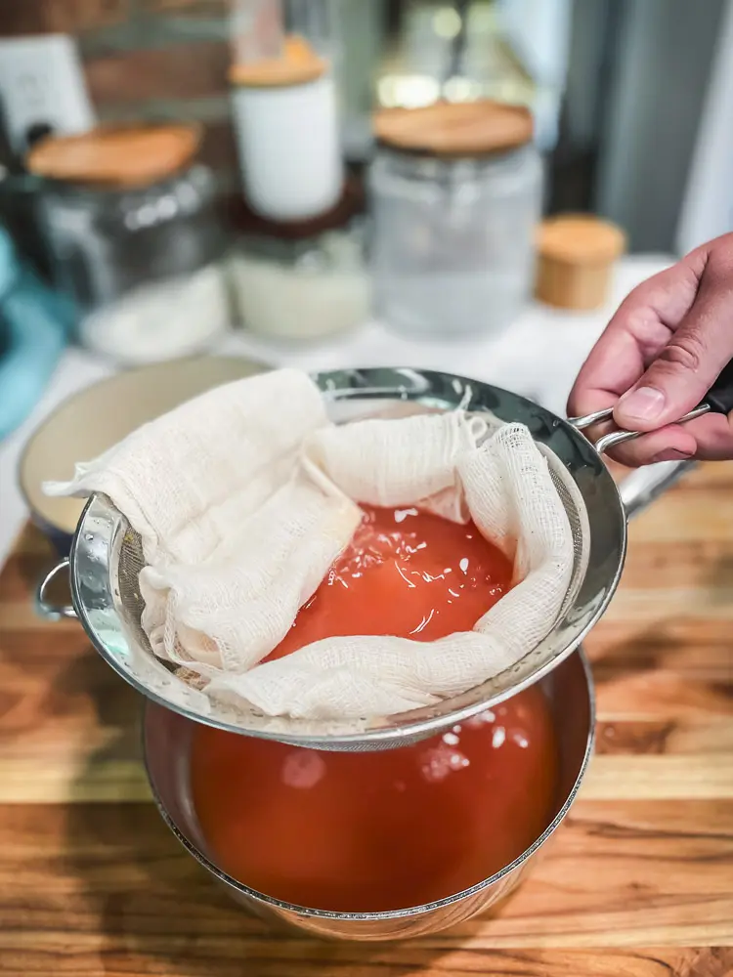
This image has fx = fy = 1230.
[request] how far between the white cloth @ (x=297, y=515) and the glass jar @ (x=453, y=235)
Measure in m. Just the number.
[reply] 0.351
[request] how far between the strainer mesh @ (x=361, y=728) and the wooden jar lid @ (x=116, y=154)
Measure in m. Just the number.
[reply] 0.450
[request] Width across the jar with white powder @ (x=136, y=239), please. Measure in m. Just the number.
[reply] 0.156
[request] What's the minimum gripper opening that fits around the glass jar @ (x=453, y=235)? Measure in m. Just the number.
[reply] 0.110
[request] 0.096 metres: is the strainer mesh @ (x=361, y=728) wider than that?
[reply] yep
